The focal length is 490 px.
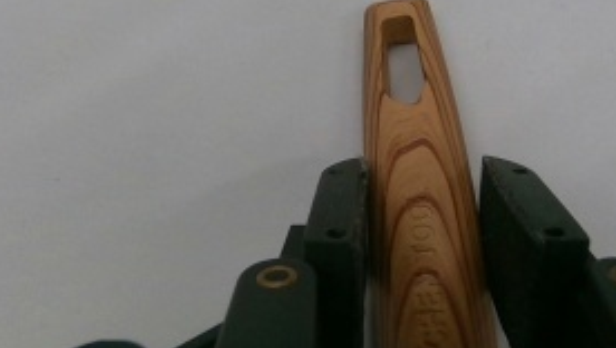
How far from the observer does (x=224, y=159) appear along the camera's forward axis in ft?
0.39

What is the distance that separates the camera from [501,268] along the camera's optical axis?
3.14 inches

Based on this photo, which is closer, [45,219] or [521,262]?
[521,262]

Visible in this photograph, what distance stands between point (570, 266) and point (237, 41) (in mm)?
93

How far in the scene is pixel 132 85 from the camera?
0.13 m

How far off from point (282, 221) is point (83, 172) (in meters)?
0.05

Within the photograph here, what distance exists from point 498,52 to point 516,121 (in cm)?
1.8

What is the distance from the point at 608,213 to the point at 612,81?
0.03 metres

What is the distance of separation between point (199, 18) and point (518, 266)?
0.10m

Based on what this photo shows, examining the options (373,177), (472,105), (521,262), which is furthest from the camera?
(472,105)

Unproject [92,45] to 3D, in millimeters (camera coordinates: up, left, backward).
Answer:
(32, 53, -130)

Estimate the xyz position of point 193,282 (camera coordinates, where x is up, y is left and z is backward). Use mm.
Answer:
(-24, 25, -112)

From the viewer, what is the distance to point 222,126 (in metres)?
0.12

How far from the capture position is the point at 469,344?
0.260 ft

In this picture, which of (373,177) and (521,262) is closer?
(521,262)

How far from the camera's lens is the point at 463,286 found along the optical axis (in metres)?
0.08

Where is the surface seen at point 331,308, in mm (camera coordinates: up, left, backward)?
(-20, -4, -74)

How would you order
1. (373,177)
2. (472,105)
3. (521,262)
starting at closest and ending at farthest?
(521,262) < (373,177) < (472,105)

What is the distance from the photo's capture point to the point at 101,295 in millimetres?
114

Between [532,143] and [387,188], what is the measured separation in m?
0.04

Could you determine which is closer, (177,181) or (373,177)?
(373,177)

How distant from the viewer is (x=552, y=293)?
0.221 ft

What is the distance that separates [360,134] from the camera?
10.5cm
